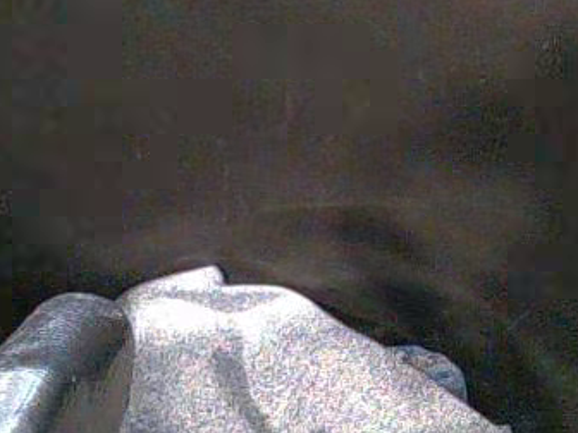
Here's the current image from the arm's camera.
Query: Between the point at (406, 21) and the point at (153, 311), which is at greater depth? Use a full sentence.
Result: For the point at (406, 21) versus the point at (153, 311), the deeper object is the point at (153, 311).
Query: Between the point at (367, 62) and the point at (504, 14), which is at greater depth? Use a full sentence.
Result: For the point at (367, 62) versus the point at (504, 14), the deeper object is the point at (367, 62).
Query: Please report the distance between the lens and the point at (355, 48). Report lengths in centimetres. Use a full sentence.
Result: The point at (355, 48) has a depth from the camera of 18.9 centimetres.
Query: Estimate the distance that separates the point at (355, 48) and the point at (262, 90). Report lengths in centimetres. Use a full sentence.
Result: The distance separating the point at (355, 48) and the point at (262, 90) is roughly 3.3 centimetres.
Query: How far away from the viewer does the point at (262, 90) sit? Report lengths in centimetres. Use a full sentence.
Result: The z-distance from the camera to the point at (262, 90) is 20.7 centimetres.
